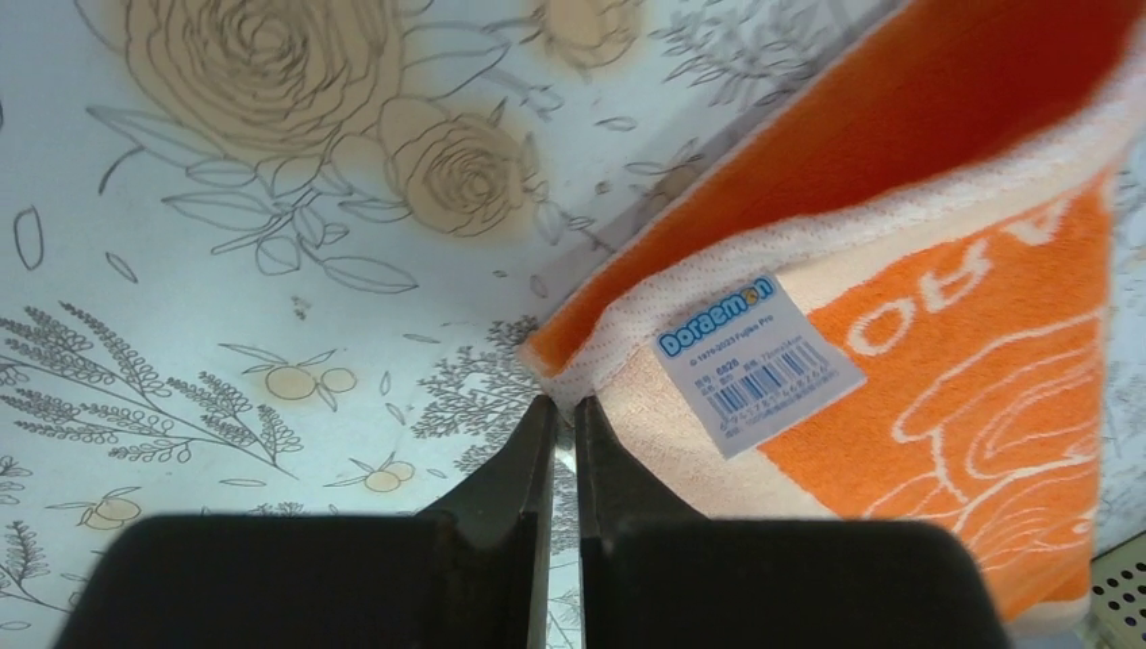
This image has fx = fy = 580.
1. The blue-and-white barcode label: how wide? A rough figure will do. Write numbers in words.
four centimetres
2. Guess how far the blue-and-white barcode label is from the lens. A rough figure will do. Write numbers in words.
fourteen centimetres
